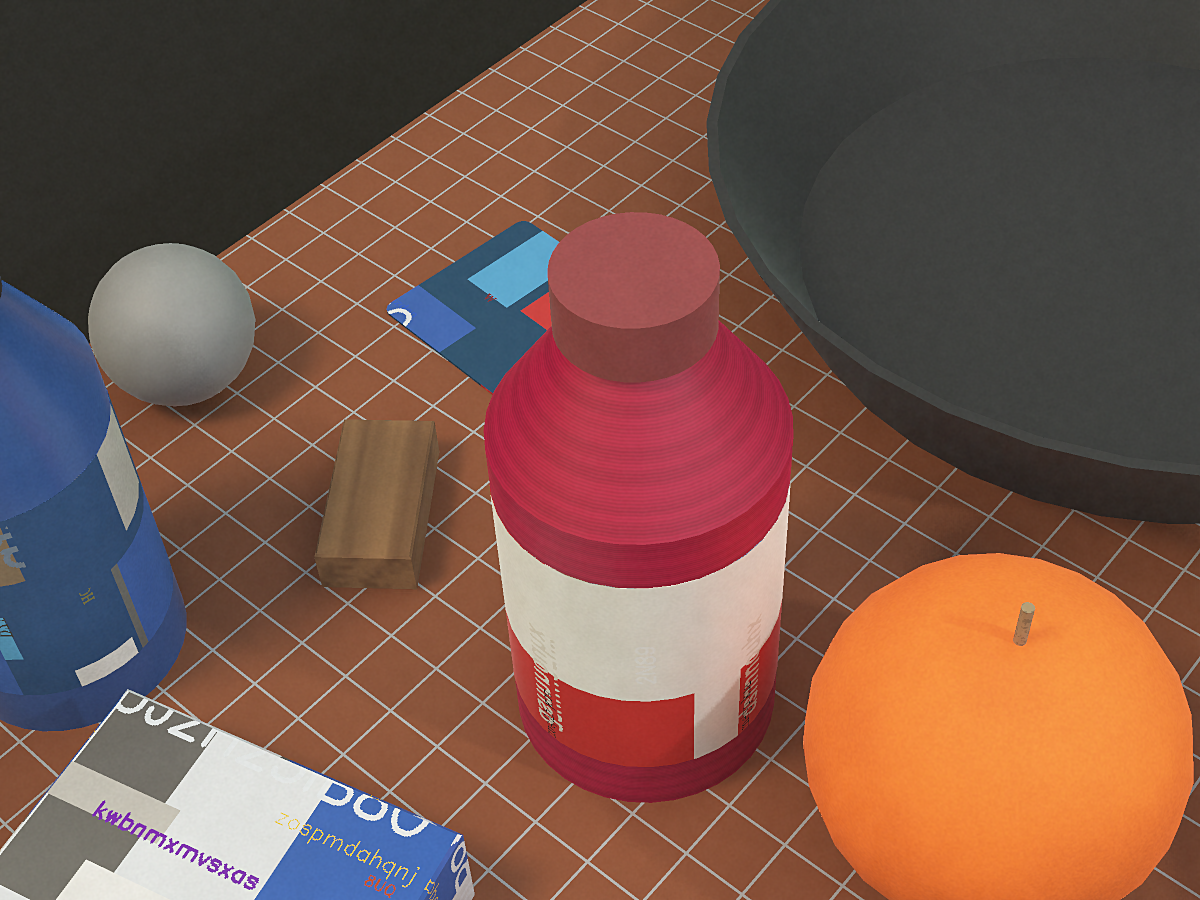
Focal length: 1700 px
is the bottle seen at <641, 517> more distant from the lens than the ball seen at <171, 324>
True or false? False.
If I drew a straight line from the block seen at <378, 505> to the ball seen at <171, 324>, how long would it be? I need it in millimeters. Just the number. 71
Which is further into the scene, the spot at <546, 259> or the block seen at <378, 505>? spot at <546, 259>
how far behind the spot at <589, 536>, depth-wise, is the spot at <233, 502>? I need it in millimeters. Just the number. 129
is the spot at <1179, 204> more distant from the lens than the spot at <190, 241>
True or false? False.
